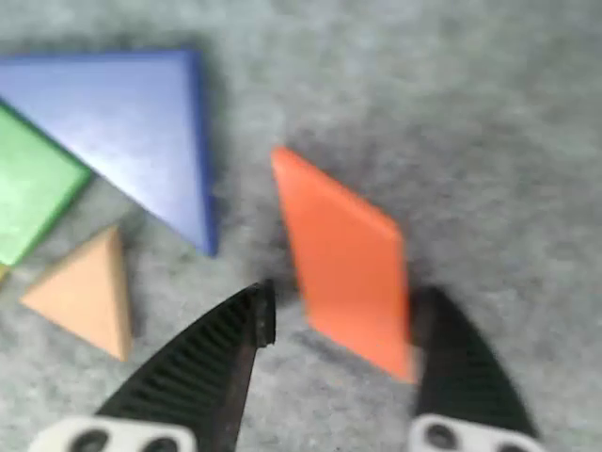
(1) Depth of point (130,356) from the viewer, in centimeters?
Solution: 13.7 cm
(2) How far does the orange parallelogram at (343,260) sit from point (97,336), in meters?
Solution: 0.075 m
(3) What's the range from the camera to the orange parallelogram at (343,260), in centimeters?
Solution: 10.3 cm
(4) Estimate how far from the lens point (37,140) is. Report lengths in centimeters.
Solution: 9.4 cm
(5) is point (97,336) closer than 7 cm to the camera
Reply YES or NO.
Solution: NO
